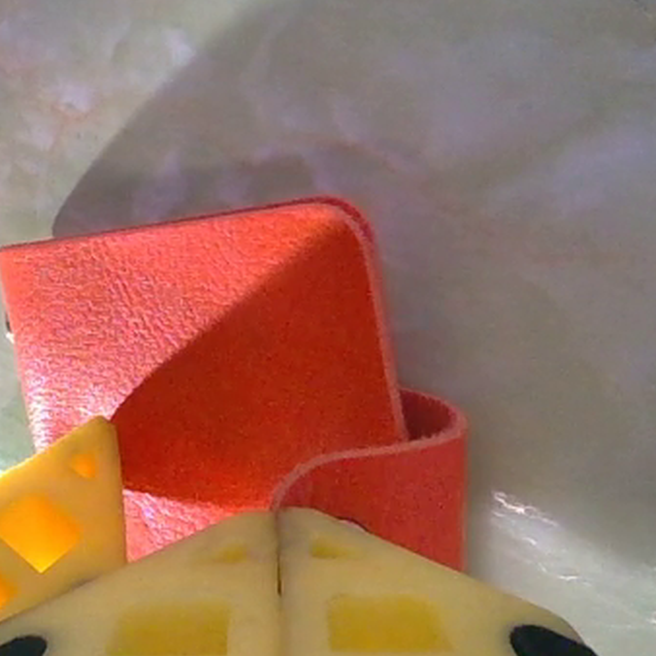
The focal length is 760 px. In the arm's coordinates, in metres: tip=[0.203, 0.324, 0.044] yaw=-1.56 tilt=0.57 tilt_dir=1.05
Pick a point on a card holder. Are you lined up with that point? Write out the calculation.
Card holder: pixel (220, 350)
Going straight down, the gripper lands at: (372, 454)
Gap right in the picture ~ -0.019 m
Gap up in the picture ~ 0.018 m
Picture right, in the arm's axes = (cos(yaw), sin(yaw)) = (cos(-1.56), sin(-1.56)) = (0.011, -1.000)
Picture up, in the arm's axes = (-sin(yaw), cos(yaw)) = (1.000, 0.011)
Move = gap right * picture right + gap up * picture up = -0.019 * (0.011, -1.000) + 0.018 * (1.000, 0.011) = (0.018, 0.019) m
Goal = tip + move = (0.203, 0.324) + (0.018, 0.019) = (0.221, 0.343) m
Length of the move = sqrt(0.018**2 + 0.019**2) = 0.026 m
Lined up (within 0.02 m)? 0.026 >= 0.02, so no
